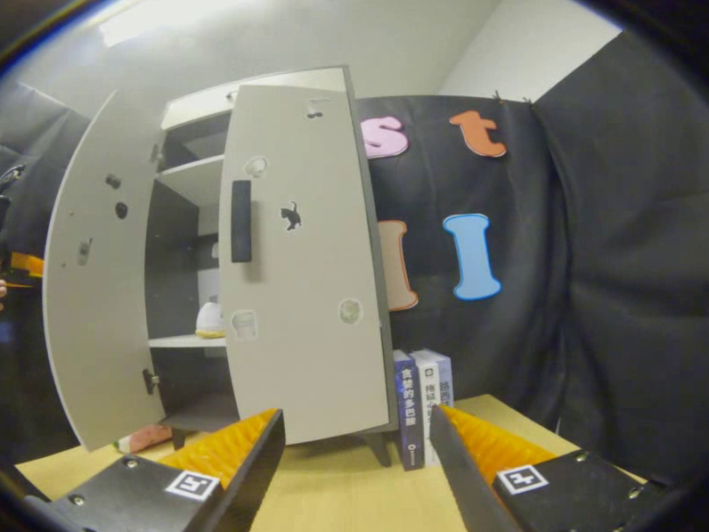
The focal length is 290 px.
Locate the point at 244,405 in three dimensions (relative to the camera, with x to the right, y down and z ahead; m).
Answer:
(-0.177, 0.247, 0.379)

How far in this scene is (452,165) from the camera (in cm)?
93.7

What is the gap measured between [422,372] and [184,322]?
0.630m

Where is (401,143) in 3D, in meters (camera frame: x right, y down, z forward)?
(0.171, -0.521, 0.959)

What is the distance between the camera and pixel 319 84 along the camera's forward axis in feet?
1.938

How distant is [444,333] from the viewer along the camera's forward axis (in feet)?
2.823

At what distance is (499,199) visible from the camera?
2.981ft

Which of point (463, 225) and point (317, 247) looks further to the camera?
point (463, 225)

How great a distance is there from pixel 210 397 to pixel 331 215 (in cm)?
58.7

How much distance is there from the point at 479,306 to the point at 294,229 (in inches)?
26.98

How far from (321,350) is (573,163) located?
3.892ft

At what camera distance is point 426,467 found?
400 millimetres

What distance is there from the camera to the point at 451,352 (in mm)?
854

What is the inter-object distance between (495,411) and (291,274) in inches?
29.12

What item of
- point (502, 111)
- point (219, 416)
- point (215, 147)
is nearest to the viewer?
point (219, 416)

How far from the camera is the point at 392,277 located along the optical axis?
34.75 inches

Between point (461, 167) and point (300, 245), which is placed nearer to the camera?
point (300, 245)

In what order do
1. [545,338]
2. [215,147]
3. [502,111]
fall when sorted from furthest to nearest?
[502,111] > [545,338] > [215,147]

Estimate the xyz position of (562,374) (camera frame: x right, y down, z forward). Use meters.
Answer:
(0.834, 0.462, 0.831)

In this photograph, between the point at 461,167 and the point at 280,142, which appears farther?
the point at 461,167

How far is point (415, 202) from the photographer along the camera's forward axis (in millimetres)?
918

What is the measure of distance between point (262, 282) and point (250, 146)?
292 mm

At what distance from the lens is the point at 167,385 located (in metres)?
0.489
